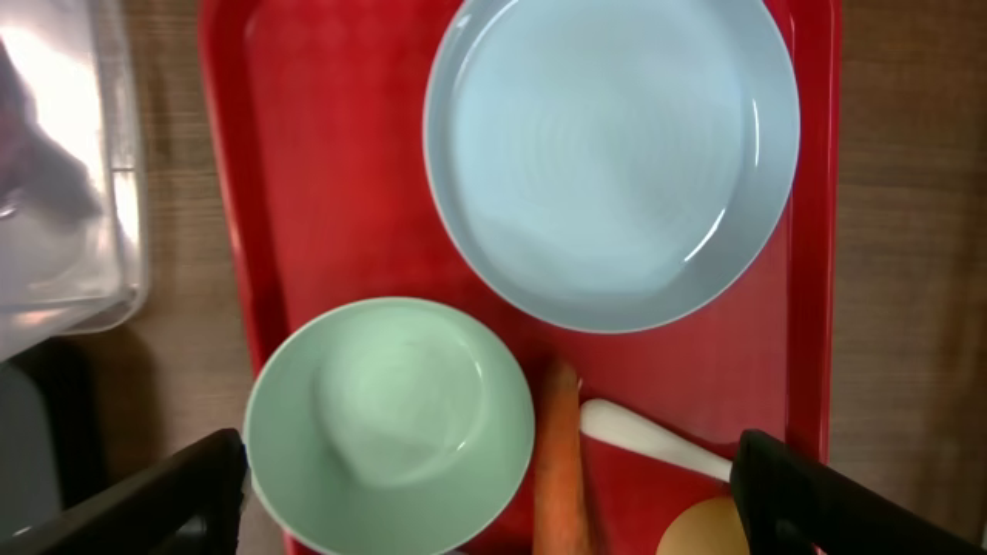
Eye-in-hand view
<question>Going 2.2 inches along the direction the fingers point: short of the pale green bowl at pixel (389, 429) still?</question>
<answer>Yes</answer>
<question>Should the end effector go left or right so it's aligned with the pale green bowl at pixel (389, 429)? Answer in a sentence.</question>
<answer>From the hand's current position, the pale green bowl at pixel (389, 429) is to the left.</answer>
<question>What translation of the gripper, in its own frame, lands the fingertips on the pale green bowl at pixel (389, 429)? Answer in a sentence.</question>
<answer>In the end effector's own frame, reaching the pale green bowl at pixel (389, 429) takes a move of 2.1 inches to the left, 4.3 inches down and 4.9 inches forward.</answer>
